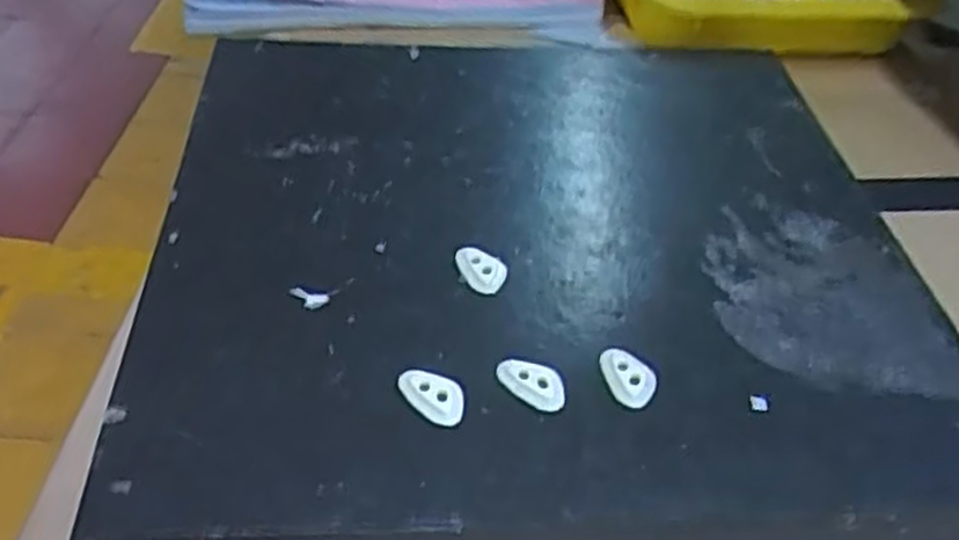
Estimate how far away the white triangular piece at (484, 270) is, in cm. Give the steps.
Edge pixels: (454, 258), (504, 283)
Physical size ≈ 2.1 cm
Size in the image = √((504 - 454)² + (283 - 258)²) = 56 px
Focal length ≈ 900 px
Distance = focal length · physical size / size in the image = 900 · 2.1 / 56 = 33.8 cm
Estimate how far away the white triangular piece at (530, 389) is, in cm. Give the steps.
Edge pixels: (498, 364), (565, 403)
Physical size ≈ 2.6 cm
Size in the image = √((565 - 498)² + (403 - 364)²) = 78 px
Distance = focal length · physical size / size in the image = 900 · 2.6 / 78 = 30.0 cm
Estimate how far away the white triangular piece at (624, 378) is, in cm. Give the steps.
Edge pixels: (599, 356), (654, 395)
Physical size ≈ 2.3 cm
Size in the image = √((654 - 599)² + (395 - 356)²) = 67 px
Distance = focal length · physical size / size in the image = 900 · 2.3 / 67 = 30.9 cm
